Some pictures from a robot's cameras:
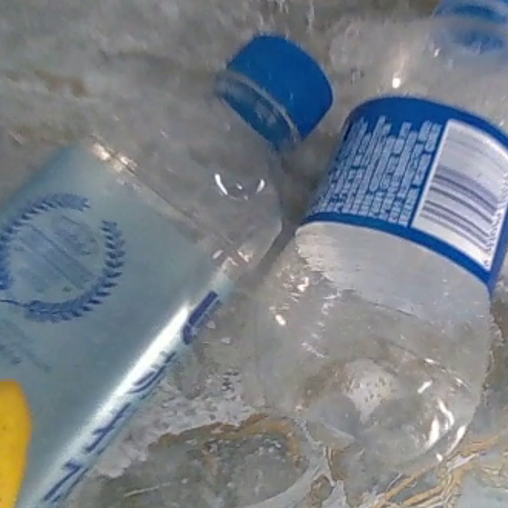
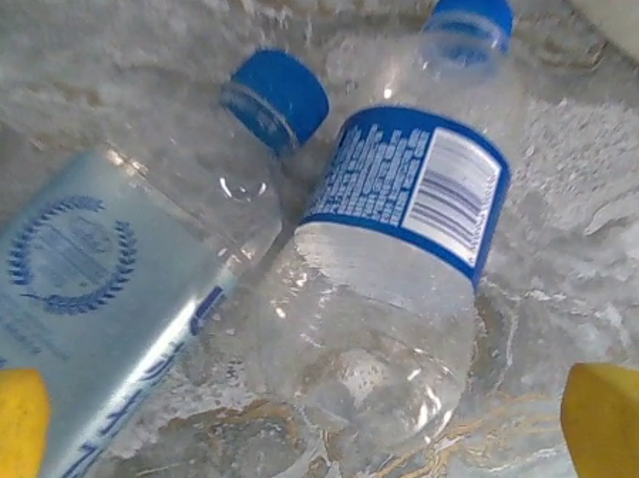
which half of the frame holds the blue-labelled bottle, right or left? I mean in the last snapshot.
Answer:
left
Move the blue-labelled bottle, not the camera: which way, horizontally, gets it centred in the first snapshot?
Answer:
right
